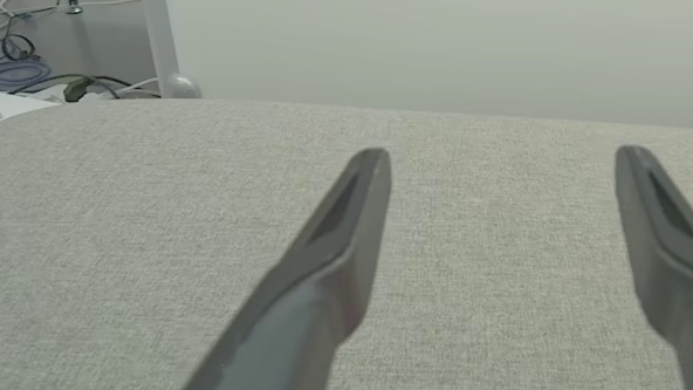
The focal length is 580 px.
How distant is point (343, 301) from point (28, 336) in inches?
10.11

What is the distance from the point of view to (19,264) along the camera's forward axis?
33.5cm

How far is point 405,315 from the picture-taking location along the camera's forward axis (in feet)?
0.93

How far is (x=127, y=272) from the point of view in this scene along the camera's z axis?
12.64 inches

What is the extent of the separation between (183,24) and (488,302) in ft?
1.81

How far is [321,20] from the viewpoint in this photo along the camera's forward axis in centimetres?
65.6

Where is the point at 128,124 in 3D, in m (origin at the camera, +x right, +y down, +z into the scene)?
(-0.154, -0.053, 0.453)

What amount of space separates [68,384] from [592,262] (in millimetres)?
249

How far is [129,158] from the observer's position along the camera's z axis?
409 millimetres

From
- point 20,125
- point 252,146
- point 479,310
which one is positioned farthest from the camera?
point 20,125

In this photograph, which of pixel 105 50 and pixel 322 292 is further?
pixel 105 50

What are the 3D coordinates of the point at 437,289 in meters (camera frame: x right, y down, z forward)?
(0.046, 0.048, 0.294)

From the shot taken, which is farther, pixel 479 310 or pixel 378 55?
pixel 378 55

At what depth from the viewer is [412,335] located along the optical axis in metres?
0.27

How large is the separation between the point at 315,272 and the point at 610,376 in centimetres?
21.8

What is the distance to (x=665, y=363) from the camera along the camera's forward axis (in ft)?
0.81

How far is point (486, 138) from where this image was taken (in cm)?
41.4

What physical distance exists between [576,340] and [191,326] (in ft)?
0.58

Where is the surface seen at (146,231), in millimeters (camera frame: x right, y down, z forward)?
(-105, 18, 346)

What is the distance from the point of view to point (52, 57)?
134.9 cm

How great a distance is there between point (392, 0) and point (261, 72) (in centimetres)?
19.0

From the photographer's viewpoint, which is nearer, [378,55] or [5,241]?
[5,241]

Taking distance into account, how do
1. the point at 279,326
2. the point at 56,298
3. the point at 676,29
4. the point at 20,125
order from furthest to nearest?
the point at 676,29
the point at 20,125
the point at 56,298
the point at 279,326
